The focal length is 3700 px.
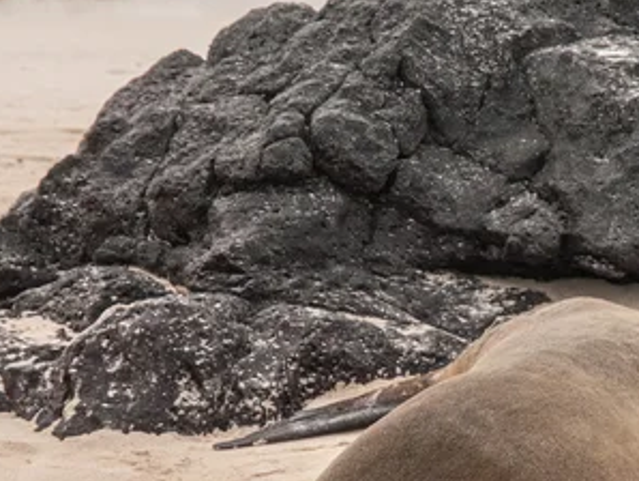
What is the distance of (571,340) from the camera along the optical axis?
10177 mm

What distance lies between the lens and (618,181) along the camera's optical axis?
13143mm

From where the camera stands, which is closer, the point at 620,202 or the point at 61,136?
the point at 620,202

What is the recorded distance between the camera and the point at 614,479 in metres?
8.86

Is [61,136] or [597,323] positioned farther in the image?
[61,136]

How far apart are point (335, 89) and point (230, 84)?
3.57ft

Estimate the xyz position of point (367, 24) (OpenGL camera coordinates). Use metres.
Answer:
(0.19, 0.83, -14.35)

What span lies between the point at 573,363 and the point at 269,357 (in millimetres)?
2659

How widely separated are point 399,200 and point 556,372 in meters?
4.02

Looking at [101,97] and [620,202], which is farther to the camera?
[101,97]

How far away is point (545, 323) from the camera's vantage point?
36.2ft

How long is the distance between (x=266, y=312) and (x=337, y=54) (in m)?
1.74

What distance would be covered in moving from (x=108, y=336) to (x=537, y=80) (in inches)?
92.3

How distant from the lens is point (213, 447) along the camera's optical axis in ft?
38.1

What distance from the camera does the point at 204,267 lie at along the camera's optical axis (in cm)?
1334

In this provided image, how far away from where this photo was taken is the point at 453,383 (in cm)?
951

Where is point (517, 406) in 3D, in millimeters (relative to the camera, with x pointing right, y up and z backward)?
(489, -410, -9116)

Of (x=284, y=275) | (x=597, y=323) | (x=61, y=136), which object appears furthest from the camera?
(x=61, y=136)

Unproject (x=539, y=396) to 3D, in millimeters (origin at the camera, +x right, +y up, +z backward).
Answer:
(551, -390, -9263)

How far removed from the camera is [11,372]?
40.8ft

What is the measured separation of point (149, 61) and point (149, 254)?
17.8 metres

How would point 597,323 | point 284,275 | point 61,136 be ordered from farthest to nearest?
point 61,136
point 284,275
point 597,323

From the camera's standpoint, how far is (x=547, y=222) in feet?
43.6
